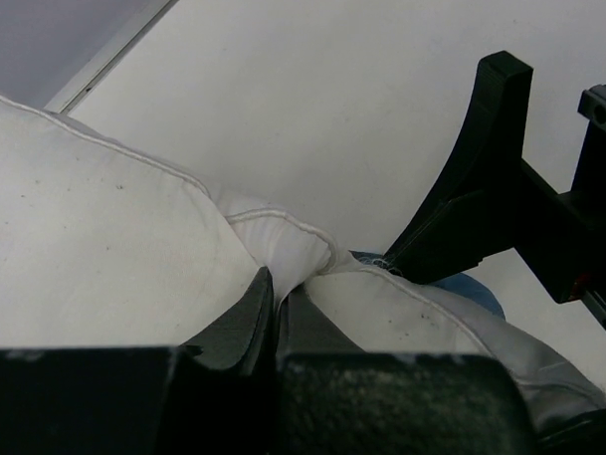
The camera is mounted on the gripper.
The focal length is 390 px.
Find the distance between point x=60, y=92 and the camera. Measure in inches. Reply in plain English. From the viewpoint of this photo, point x=60, y=92 is 18.8 in away.
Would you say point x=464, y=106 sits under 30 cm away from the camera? no
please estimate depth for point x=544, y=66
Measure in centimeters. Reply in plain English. The range from the camera to point x=544, y=66 is 48.0 cm.
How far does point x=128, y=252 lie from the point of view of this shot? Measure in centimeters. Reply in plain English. Along the camera's viewing axis, point x=128, y=252 is 19.7 cm out.
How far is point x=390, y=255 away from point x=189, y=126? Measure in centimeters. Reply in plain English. The 3D distance between point x=390, y=255 and point x=189, y=126 comes to 35.4 cm.
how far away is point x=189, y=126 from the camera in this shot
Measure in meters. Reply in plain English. Point x=189, y=126 is at a depth of 0.471 m.
